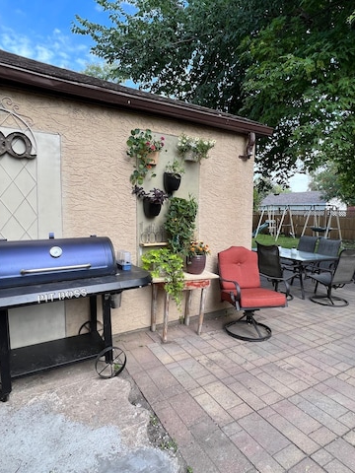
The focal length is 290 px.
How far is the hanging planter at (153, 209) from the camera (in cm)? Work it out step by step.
Edges: (151, 200), (151, 219)
True size ≈ 24.7 cm
Size in the image = 219 − 200 = 19 px
Distance from the camera = focal length × true size ÷ size in the image = 290 × 24.7 ÷ 19 = 377.0 cm
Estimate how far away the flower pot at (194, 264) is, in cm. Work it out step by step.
Edges: (185, 264), (205, 264)
True size ≈ 26.6 cm
Size in the image = 205 − 185 = 20 px
Distance from the camera = focal length × true size ÷ size in the image = 290 × 26.6 ÷ 20 = 385.7 cm
